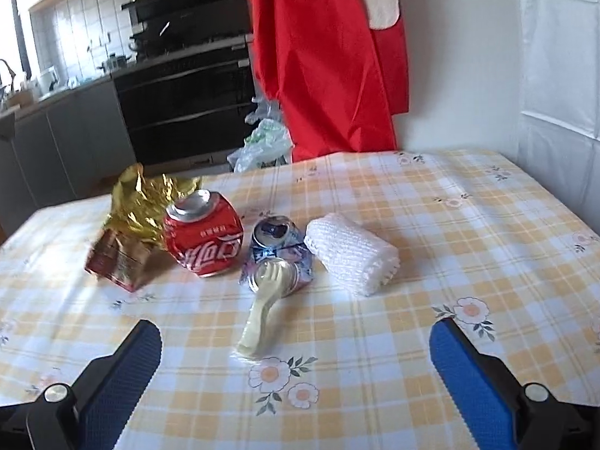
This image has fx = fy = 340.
need width of the red can
(Unit: mm) Answer: around 99 mm
If I'm looking through this camera, how far away is the red can (mm)? Answer: around 389 mm
